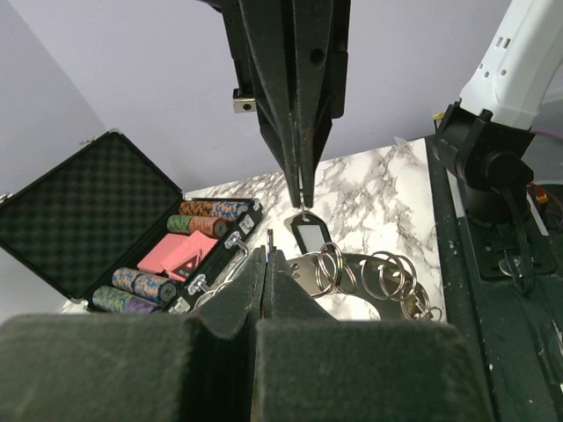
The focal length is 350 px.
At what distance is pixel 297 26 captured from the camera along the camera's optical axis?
0.17 meters

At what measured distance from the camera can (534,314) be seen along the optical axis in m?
0.33

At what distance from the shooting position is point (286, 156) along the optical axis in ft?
0.64

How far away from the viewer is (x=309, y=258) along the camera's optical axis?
155mm

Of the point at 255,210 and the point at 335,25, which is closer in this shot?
the point at 335,25

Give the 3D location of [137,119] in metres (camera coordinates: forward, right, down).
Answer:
(0.826, -0.353, -0.232)

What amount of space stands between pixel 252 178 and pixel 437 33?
456mm

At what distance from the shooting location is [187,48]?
2.262 feet

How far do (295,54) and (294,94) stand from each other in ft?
0.07

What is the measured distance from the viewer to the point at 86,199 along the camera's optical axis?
653mm

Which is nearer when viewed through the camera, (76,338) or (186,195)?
(76,338)

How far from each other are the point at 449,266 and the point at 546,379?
148mm

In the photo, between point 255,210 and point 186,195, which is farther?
point 186,195

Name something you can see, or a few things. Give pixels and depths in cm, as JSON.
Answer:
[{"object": "black-tagged key", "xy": [310, 237], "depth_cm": 20.3}]

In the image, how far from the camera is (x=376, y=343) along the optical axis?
0.105 feet

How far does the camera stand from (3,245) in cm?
55.8

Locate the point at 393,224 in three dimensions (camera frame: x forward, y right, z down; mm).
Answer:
(497, 159, 14)

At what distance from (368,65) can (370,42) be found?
4.0 centimetres
